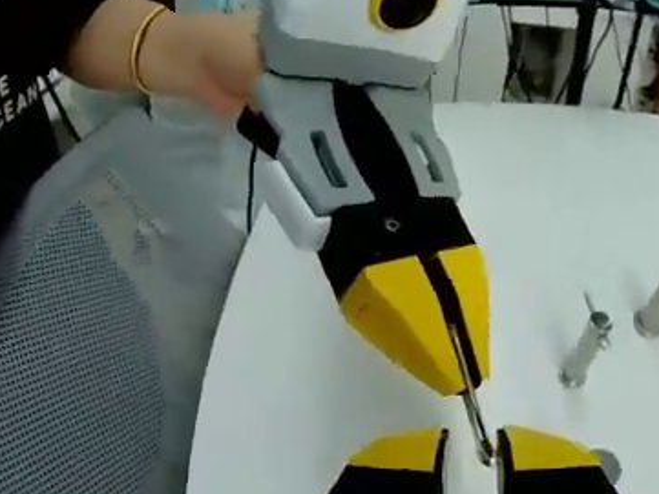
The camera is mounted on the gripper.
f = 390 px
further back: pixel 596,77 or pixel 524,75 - pixel 524,75
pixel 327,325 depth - 11 in
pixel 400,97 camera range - 6 in
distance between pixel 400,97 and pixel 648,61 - 90 in
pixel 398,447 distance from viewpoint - 4 in
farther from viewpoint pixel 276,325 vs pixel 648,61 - pixel 648,61
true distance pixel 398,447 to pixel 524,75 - 93 in
